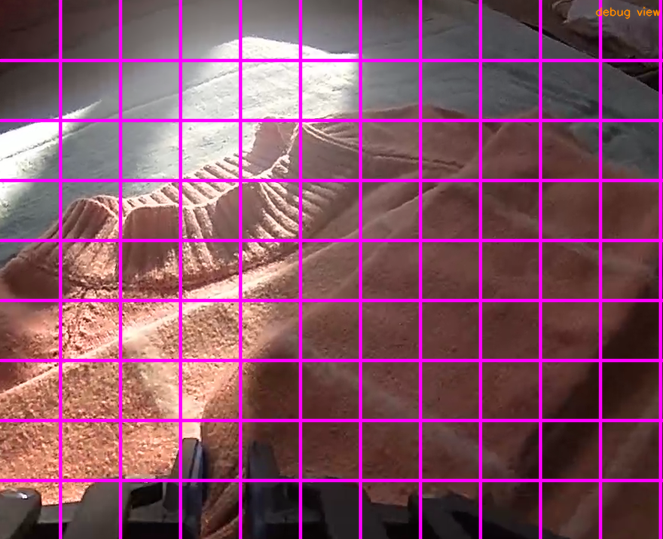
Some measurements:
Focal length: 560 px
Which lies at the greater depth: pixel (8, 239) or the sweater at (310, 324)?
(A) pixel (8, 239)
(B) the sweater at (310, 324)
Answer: (A) pixel (8, 239)
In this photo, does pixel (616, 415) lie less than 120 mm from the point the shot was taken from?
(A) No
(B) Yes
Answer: (A) No
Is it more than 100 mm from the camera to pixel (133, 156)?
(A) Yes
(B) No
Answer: (A) Yes
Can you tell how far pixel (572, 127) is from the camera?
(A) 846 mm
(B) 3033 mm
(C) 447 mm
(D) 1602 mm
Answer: (C) 447 mm
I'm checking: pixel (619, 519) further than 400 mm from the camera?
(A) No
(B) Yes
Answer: (A) No
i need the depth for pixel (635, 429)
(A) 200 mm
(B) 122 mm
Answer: (A) 200 mm
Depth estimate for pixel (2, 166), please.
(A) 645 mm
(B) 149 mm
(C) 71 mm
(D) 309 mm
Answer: (D) 309 mm
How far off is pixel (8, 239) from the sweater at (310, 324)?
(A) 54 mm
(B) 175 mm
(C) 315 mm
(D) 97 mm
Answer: (B) 175 mm
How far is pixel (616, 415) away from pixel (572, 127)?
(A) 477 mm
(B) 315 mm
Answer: (B) 315 mm
